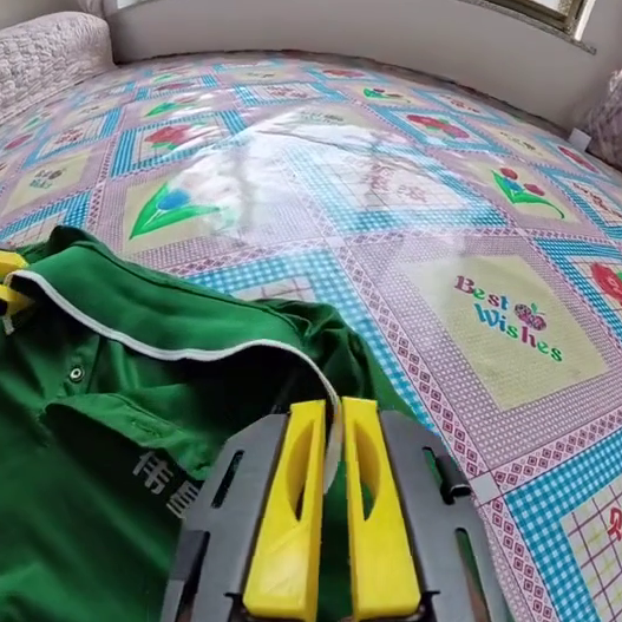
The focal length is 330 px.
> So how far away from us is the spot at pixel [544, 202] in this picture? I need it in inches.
~23.2 inches.
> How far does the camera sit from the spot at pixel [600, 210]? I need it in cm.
~64.7 centimeters.
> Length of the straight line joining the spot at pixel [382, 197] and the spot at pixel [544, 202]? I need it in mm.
~386 millimeters.
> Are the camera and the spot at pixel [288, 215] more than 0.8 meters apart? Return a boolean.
False
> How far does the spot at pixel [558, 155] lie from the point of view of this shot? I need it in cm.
~89.8 centimeters.
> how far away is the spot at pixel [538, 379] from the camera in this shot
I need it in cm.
~29.0 centimeters.
